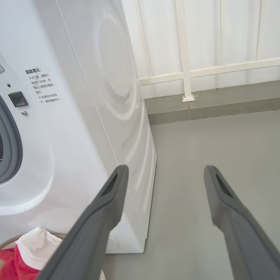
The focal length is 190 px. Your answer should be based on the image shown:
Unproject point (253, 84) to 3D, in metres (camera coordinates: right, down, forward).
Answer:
(0.738, -0.363, 1.164)

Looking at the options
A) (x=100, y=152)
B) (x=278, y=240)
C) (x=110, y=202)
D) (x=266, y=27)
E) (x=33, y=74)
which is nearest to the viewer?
(x=110, y=202)

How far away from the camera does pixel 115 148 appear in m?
0.415

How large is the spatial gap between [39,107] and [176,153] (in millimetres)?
679

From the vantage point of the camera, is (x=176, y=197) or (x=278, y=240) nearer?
(x=278, y=240)

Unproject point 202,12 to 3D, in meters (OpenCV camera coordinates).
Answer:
(0.332, -0.683, 0.970)

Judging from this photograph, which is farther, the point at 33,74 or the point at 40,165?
the point at 40,165

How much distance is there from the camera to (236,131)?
91.0 centimetres

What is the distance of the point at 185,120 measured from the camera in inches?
43.84

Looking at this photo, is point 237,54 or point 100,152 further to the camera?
point 237,54

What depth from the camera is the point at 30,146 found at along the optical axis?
377 millimetres

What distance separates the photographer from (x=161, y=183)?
29.57 inches

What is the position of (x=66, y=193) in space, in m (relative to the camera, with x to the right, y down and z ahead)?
(-0.149, 0.109, 0.407)

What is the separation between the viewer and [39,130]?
0.348 meters

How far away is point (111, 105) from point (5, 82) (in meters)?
0.185

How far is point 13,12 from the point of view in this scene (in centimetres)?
23.4

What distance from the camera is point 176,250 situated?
1.718 ft

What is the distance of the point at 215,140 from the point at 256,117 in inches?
11.58

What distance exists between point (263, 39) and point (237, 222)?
50.78 inches

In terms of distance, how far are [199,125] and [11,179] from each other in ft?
2.845

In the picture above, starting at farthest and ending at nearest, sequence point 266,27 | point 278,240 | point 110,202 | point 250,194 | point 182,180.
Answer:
point 266,27, point 182,180, point 250,194, point 278,240, point 110,202

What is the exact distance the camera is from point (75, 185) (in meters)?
0.390

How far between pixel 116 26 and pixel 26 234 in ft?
1.881
